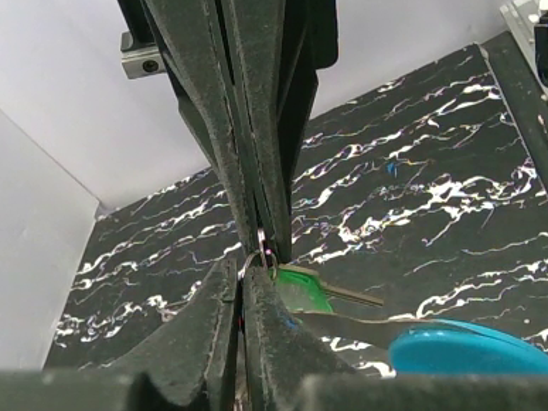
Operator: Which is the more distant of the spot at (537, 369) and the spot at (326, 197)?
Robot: spot at (326, 197)
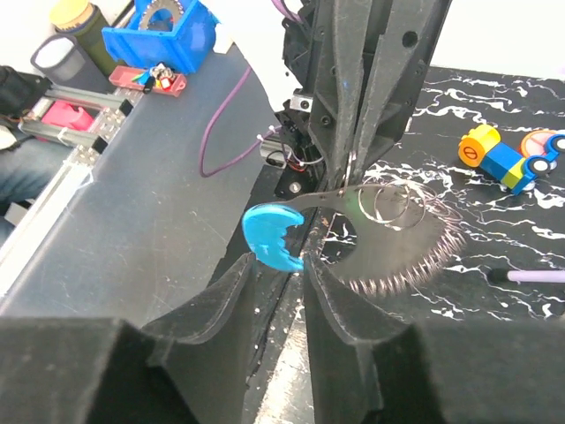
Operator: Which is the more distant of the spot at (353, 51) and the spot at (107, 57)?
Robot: spot at (107, 57)
